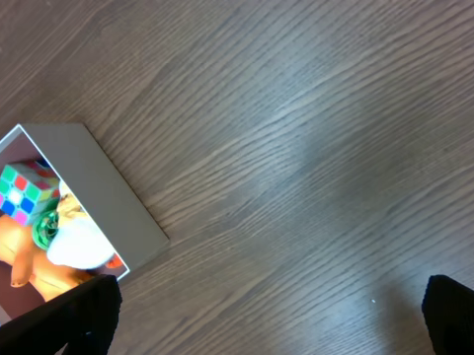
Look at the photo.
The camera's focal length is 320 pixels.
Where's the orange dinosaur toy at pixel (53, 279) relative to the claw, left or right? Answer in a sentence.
Relative to the end effector, the orange dinosaur toy at pixel (53, 279) falls on the left.
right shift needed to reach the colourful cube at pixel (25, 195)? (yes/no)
No
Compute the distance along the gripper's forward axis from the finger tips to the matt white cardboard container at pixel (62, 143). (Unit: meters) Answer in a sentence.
In the gripper's forward direction, the gap from the tips to the matt white cardboard container at pixel (62, 143) measures 0.268 m.
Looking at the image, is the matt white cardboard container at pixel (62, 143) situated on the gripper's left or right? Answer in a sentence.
Relative to the gripper, the matt white cardboard container at pixel (62, 143) is on the left.
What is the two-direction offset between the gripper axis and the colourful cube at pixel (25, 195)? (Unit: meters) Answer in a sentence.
In the gripper's frame, pointing the fingers straight at the colourful cube at pixel (25, 195) calls for a shift of 0.289 m to the left and 0.107 m down.
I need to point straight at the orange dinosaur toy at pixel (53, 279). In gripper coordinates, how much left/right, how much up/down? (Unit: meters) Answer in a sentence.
Aligning the claw with the orange dinosaur toy at pixel (53, 279) in gripper coordinates takes 0.262 m to the left and 0.206 m down.
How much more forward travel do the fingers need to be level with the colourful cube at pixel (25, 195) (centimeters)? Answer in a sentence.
Ignoring sideways offset, the colourful cube at pixel (25, 195) is ahead of the fingertips along the gripper's pointing direction by 26.0 cm.
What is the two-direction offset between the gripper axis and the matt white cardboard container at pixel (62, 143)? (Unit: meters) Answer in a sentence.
To center the matt white cardboard container at pixel (62, 143) on the tool axis, the gripper moves 0.232 m to the left and 0.044 m down.
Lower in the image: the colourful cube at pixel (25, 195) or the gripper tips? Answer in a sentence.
The gripper tips are lower in the image.
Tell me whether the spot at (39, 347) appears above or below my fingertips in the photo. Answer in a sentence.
The spot at (39, 347) appears below the fingertips in the photo.
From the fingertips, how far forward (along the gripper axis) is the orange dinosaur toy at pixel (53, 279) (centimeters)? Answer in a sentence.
The remaining forward travel before the fingers are even with the orange dinosaur toy at pixel (53, 279) is 22.8 cm.
